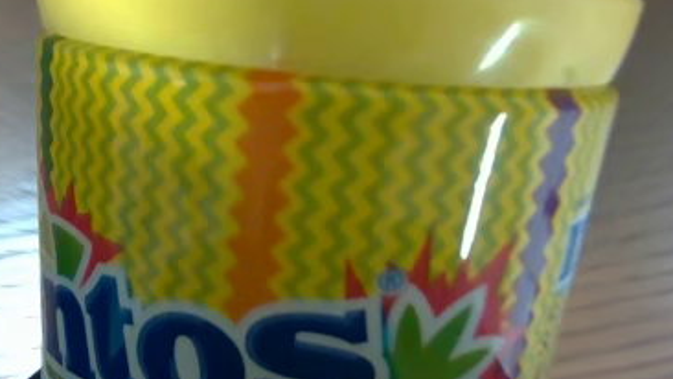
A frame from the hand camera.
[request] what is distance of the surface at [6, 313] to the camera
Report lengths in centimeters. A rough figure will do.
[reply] 12
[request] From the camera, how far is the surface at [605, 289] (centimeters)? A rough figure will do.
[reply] 14
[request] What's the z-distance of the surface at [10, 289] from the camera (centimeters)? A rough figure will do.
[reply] 12
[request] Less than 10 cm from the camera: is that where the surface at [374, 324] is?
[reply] Yes
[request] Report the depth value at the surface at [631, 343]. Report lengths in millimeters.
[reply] 146
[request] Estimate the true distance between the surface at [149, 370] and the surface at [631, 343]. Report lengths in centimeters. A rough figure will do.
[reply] 13
